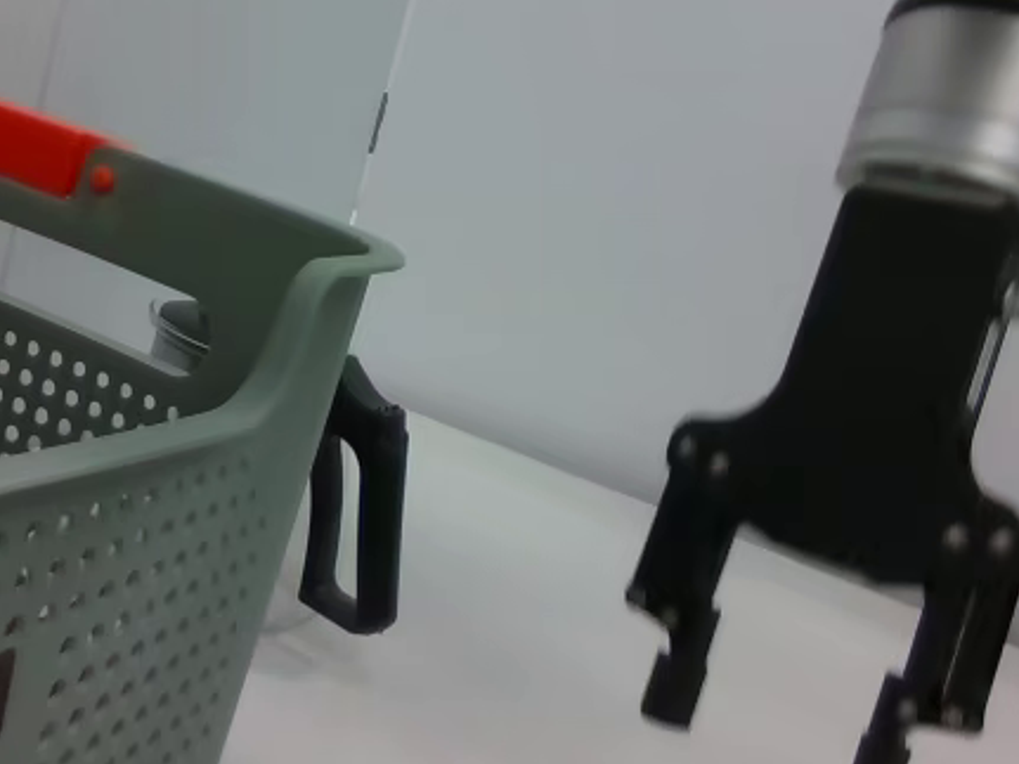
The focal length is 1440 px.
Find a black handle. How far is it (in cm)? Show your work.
Location: (367, 424)
Edges: (347, 630), (363, 370)
Size in pixels = √((363 - 347)² + (630 - 370)²) = 260 px
True size ≈ 10.4 cm
Depth = focal length · true size / size in pixels = 1440 · 10.4 / 260 = 57.6 cm
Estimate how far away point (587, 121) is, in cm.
95.0
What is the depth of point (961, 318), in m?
0.334
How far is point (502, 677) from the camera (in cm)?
61.7
